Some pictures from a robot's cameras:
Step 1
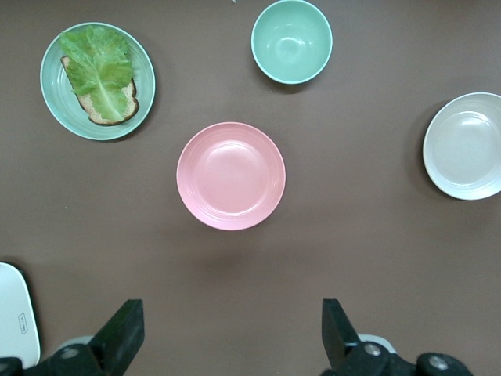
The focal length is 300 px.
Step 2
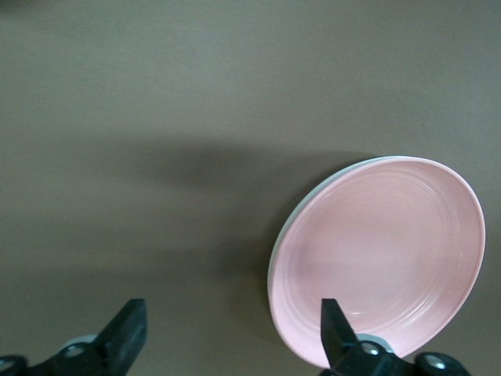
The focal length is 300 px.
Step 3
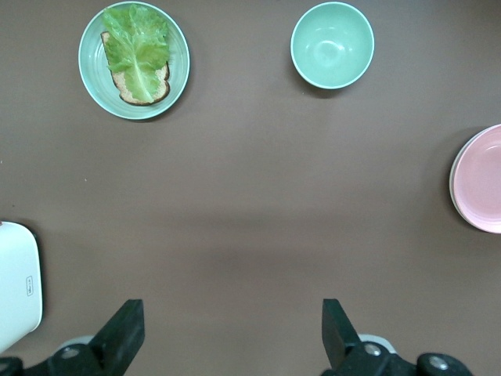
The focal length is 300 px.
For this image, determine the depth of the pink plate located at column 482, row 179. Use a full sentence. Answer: Relative to the camera, the pink plate located at column 482, row 179 sits at a depth of 55.2 centimeters.
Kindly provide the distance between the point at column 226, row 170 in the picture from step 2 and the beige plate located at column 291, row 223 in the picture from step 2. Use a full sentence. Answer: The distance from the point at column 226, row 170 in the picture from step 2 to the beige plate located at column 291, row 223 in the picture from step 2 is 6.6 centimeters.
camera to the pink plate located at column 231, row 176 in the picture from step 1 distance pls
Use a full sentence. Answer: The distance from the camera to the pink plate located at column 231, row 176 in the picture from step 1 is 57.5 centimeters.
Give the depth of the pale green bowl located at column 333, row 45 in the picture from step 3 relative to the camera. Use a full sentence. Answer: The photo places the pale green bowl located at column 333, row 45 in the picture from step 3 at a depth of 52.7 centimeters.
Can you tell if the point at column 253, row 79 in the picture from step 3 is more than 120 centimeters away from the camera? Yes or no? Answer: No.
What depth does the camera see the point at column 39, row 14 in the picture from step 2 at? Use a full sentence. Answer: Seen from the camera, the point at column 39, row 14 in the picture from step 2 lies at a depth of 19.2 centimeters.
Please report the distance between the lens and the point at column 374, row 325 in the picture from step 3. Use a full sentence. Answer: Relative to the camera, the point at column 374, row 325 in the picture from step 3 sits at a depth of 60.2 centimeters.
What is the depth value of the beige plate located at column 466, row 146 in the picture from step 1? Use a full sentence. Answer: The z-distance from the camera to the beige plate located at column 466, row 146 in the picture from step 1 is 57.3 centimeters.
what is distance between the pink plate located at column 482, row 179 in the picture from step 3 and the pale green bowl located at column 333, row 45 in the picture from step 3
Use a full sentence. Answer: distance from the pink plate located at column 482, row 179 in the picture from step 3 to the pale green bowl located at column 333, row 45 in the picture from step 3 is roughly 36.6 centimeters
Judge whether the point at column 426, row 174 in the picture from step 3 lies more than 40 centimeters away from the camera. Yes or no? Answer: Yes.
